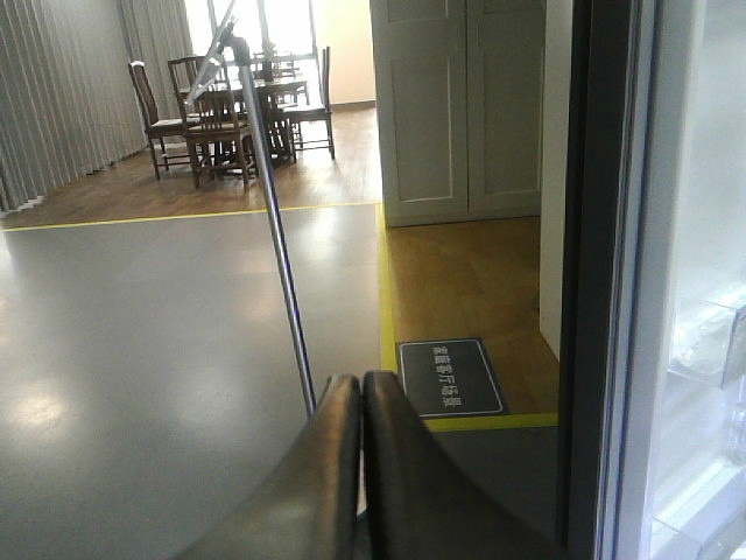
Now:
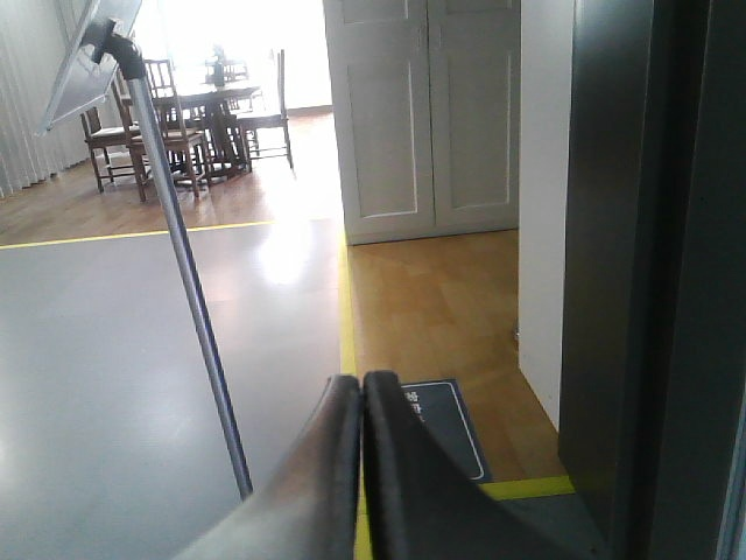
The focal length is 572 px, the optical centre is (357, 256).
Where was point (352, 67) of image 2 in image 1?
[395, 62]
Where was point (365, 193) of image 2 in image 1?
[404, 179]
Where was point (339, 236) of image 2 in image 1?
[379, 219]
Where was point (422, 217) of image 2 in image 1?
[457, 202]
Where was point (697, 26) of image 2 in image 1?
[596, 28]
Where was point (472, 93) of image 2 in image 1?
[506, 88]
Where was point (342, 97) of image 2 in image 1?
[385, 91]
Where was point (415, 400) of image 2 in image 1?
[445, 353]
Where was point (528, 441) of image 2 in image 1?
[542, 386]
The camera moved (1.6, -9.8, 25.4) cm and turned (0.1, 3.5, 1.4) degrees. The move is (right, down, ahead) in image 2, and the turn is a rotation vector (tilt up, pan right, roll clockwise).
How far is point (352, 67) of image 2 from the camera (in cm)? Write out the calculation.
Same point in image 1: (395, 62)
Lens distortion: small
With the camera's turn undone = (395, 62) rotated by (-0.1, -3.5, -1.4) degrees = (355, 63)
Parallax in y = 63 - 67 = -4 px, too small to triangulate
Depth ≈ 263.4 cm
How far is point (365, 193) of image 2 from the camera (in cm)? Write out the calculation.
Same point in image 1: (404, 179)
Lens distortion: small
With the camera's turn undone = (404, 179) rotated by (-0.1, -3.5, -1.4) degrees = (367, 180)
Parallax in y = 180 - 193 = -13 px
Pixels from centre = 180 - 256 = -76 px
Depth = (focal length * move down - pixels from centre * move ahead) / parallax = (572 * (-9.8) - (-76) * 25.4) / (-13) = (-5605.6 - (-1930.4)) / (-13) = -3675.2 / (-13) = 282.7 cm
